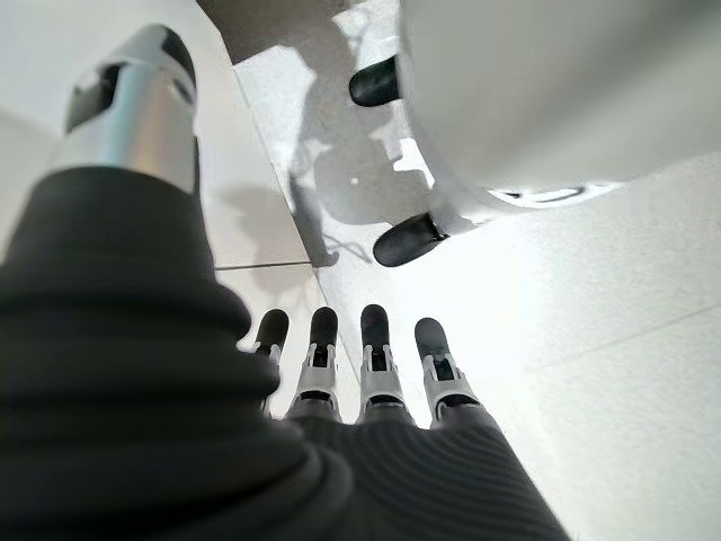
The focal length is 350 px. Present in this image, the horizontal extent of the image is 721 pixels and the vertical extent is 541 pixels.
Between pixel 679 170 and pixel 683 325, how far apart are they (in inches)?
9.11

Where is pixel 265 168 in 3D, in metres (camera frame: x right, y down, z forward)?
(-0.116, -0.131, 0.568)

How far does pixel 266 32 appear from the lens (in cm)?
64.0

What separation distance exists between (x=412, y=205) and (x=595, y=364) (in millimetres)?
361

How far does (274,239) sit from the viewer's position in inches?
18.36

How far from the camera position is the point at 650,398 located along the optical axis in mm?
537

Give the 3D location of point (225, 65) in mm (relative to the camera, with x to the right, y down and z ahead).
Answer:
(-180, -297, 582)

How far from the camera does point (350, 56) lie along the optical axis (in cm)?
62.2

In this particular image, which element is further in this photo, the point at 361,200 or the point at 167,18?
the point at 361,200

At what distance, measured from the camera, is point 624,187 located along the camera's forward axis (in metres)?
0.56

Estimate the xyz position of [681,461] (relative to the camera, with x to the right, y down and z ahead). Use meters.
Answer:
(0.493, 0.304, 0.523)

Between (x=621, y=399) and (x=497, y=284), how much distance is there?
23.5 centimetres

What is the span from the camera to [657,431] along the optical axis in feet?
1.74

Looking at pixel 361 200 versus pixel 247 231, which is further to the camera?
pixel 361 200

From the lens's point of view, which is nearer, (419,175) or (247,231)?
(247,231)

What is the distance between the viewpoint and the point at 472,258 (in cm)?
57.4

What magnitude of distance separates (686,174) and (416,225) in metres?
0.41

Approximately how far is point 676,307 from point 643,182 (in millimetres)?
192

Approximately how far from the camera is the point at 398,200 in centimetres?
59.5

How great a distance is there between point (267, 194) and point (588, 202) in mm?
492

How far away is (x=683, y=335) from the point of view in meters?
0.54
